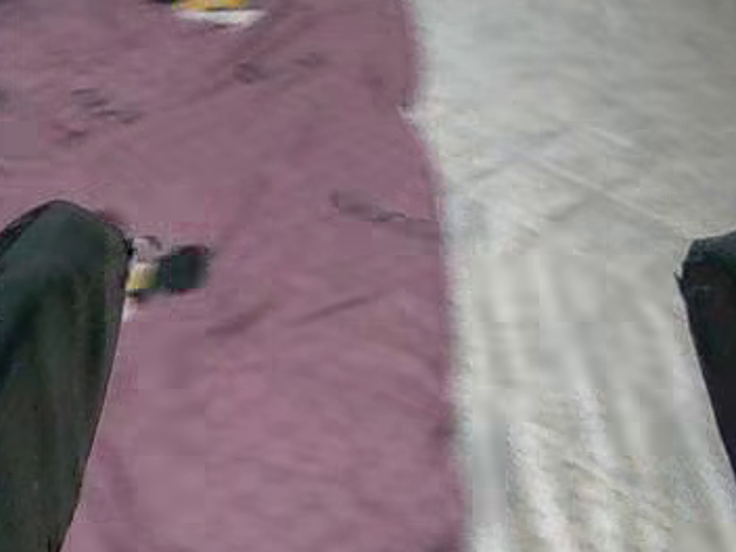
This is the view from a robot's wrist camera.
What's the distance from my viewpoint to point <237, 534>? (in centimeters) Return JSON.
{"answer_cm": 47.9}
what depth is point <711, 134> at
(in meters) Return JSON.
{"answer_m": 0.898}
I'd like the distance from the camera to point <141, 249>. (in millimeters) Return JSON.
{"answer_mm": 652}
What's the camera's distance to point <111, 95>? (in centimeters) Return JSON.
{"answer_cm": 81.2}
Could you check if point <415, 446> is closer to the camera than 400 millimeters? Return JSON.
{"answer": false}
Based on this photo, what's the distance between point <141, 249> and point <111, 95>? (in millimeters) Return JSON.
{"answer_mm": 236}
